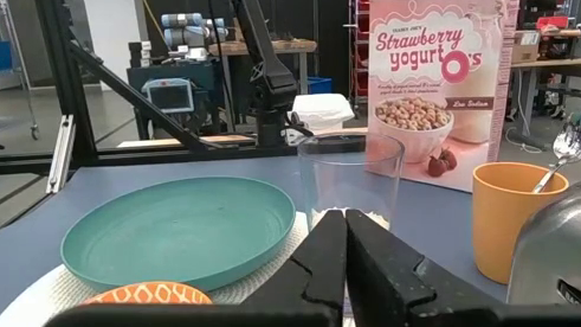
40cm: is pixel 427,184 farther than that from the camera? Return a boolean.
true
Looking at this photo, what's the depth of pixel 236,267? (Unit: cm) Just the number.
34.9
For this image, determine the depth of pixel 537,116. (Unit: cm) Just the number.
414.7
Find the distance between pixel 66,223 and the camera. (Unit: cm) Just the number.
53.0
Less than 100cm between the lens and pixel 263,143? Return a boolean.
true
